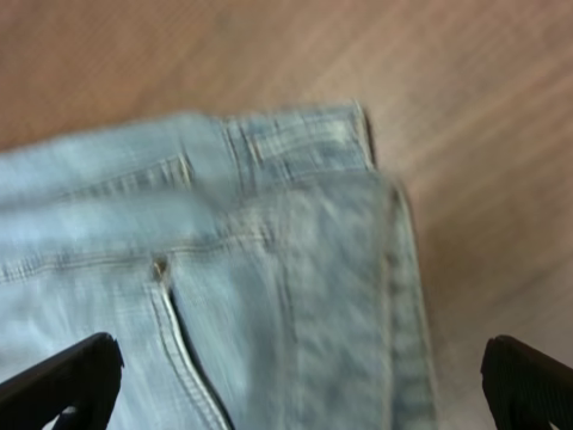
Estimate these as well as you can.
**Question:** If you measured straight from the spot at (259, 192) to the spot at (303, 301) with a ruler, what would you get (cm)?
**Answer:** I get 5.8 cm.

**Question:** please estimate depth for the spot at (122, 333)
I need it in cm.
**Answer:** The depth is 22.3 cm.

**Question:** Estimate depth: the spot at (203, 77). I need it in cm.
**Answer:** I'd estimate 20.4 cm.

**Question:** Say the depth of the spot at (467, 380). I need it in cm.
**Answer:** Maybe 17.4 cm.

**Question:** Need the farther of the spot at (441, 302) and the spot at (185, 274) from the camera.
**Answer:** The spot at (185, 274) is deeper.

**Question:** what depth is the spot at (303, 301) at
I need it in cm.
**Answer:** Maybe 18.4 cm.

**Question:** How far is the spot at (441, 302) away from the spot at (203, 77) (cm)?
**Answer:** Roughly 16.3 cm in a straight line.

